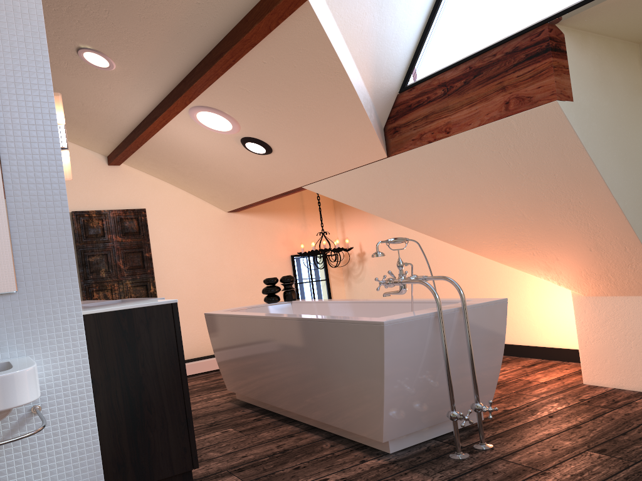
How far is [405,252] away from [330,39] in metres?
3.10

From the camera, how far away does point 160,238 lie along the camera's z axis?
5331 millimetres

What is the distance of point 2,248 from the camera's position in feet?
5.17

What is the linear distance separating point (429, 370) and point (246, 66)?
1.89 m

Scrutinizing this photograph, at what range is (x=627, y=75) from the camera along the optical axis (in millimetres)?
2905

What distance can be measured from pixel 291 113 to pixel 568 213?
171 centimetres

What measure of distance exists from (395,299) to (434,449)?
103cm

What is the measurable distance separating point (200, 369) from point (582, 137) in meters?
3.85

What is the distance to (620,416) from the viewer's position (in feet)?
9.18

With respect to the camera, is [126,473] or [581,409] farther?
[581,409]

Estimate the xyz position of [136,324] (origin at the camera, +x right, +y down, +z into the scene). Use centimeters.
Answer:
(-67, 23, 202)

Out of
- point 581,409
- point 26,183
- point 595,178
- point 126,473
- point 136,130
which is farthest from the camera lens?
point 136,130

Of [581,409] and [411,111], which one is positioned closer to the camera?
[581,409]

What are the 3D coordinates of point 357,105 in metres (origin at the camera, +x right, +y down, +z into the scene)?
(0.20, -0.88, 3.12)

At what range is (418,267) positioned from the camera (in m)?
5.37

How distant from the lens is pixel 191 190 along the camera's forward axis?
17.8 ft

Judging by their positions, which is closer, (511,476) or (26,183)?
(26,183)

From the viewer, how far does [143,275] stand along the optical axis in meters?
5.17

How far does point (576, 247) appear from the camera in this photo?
312 centimetres

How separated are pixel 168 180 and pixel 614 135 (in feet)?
12.8

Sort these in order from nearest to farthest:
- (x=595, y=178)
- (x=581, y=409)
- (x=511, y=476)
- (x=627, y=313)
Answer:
(x=511, y=476), (x=595, y=178), (x=581, y=409), (x=627, y=313)

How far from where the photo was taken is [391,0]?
9.62 ft

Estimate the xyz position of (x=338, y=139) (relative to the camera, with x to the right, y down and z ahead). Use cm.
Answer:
(11, -79, 355)
